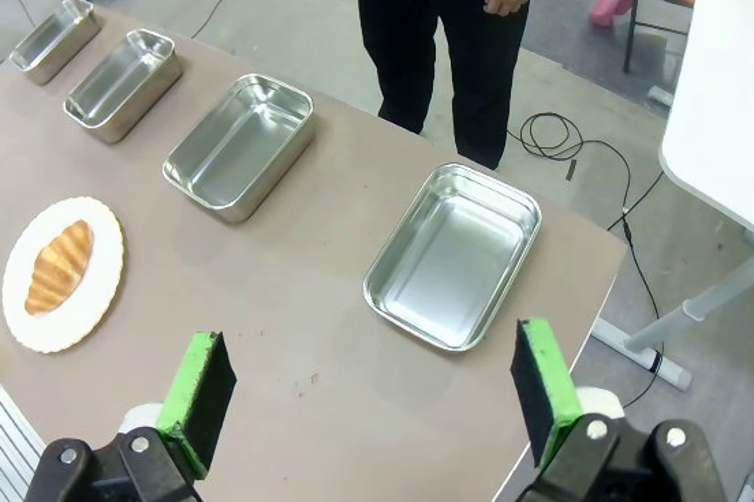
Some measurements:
In real life, the one that is shorter in length out of the bread at [60, 263] and the tray at [249, 141] is the bread.
If the tray at [249, 141] were picked up and set down at the bread at [60, 263], it would have traveled across the image to the left.
The vertical direction in the picture that takes the tray at [249, 141] to the bread at [60, 263] is down.
